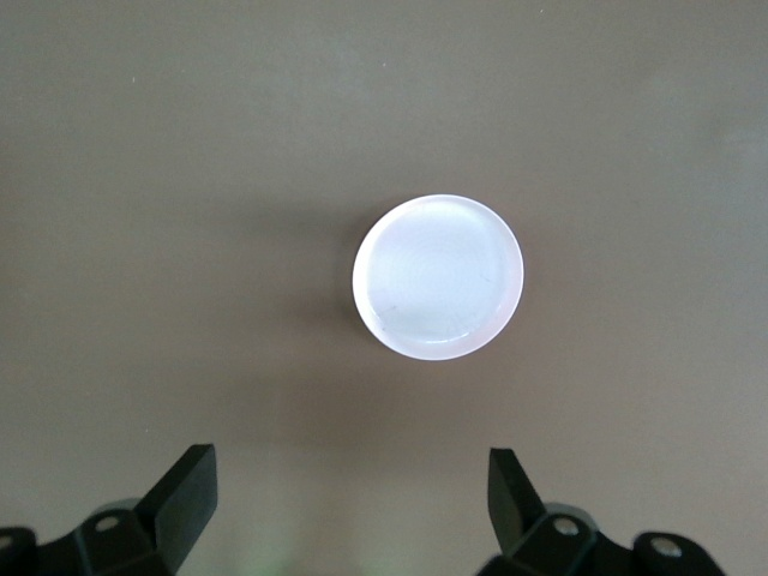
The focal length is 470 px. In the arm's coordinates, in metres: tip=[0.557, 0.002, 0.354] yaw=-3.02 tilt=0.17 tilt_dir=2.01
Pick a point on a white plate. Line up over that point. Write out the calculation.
White plate: pixel (438, 264)
Going straight down, the gripper lands at: (356, 260)
Gap right in the picture ≈ 0.090 m
Gap up in the picture ≈ -0.011 m
Picture right, in the arm's axes = (cos(yaw), sin(yaw)) = (cos(-3.02), sin(-3.02)) = (-0.993, -0.121)
Picture up, in the arm's axes = (-sin(yaw), cos(yaw)) = (0.121, -0.993)
Move = gap right * picture right + gap up * picture up = 0.090 * (-0.993, -0.121) + (-0.011) * (0.121, -0.993) = (-0.091, 0.000) m
New position = tip + move = (0.557, 0.002) + (-0.091, 0.000) = (0.466, 0.002) m
Distance to move = sqrt((-0.091)^2 + 0.000^2) = 0.091 m
Lined up before moving (within 0.02 m)? 0.091 >= 0.02, so no
